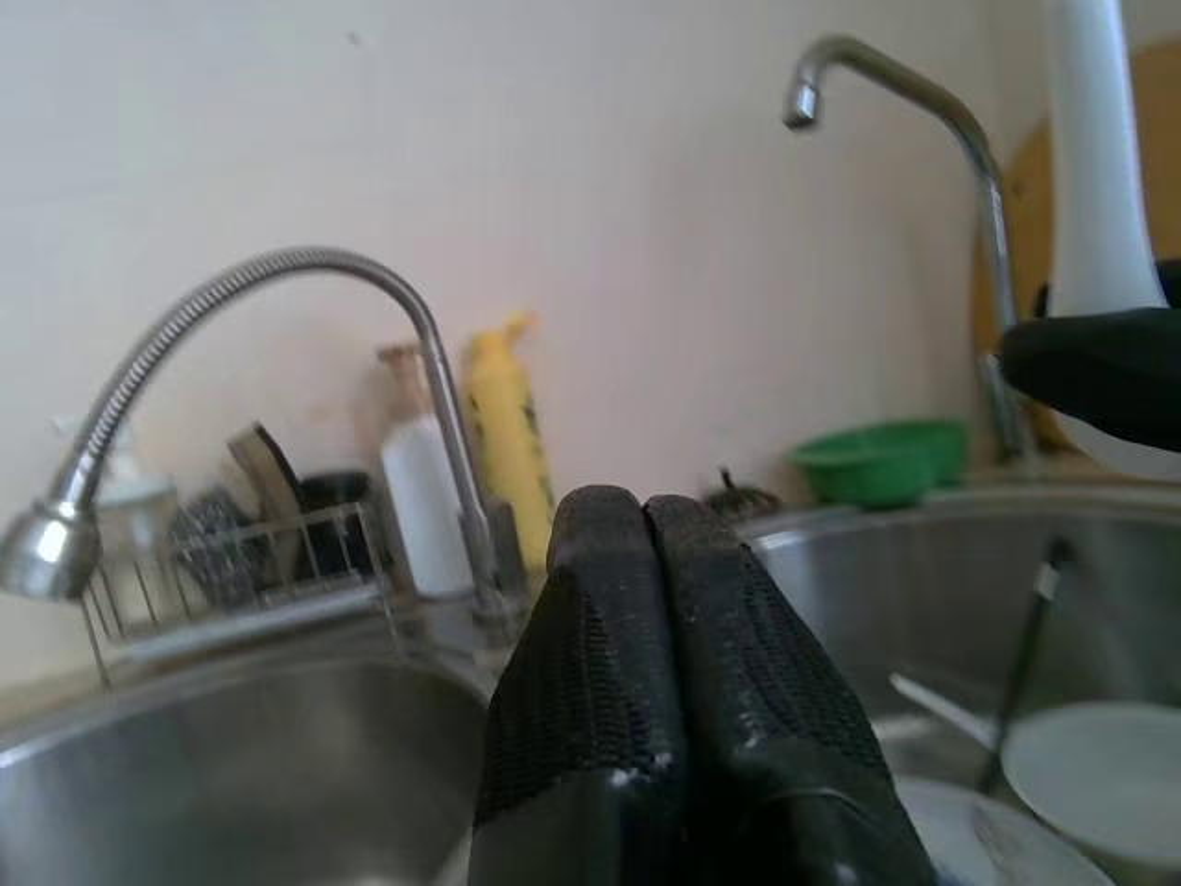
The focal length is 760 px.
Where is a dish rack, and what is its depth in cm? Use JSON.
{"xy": [174, 598], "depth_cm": 50.0}
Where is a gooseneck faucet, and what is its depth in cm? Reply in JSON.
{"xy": [50, 552], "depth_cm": 30.8}
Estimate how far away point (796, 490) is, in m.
0.612
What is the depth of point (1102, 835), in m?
0.352
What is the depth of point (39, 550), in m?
0.306
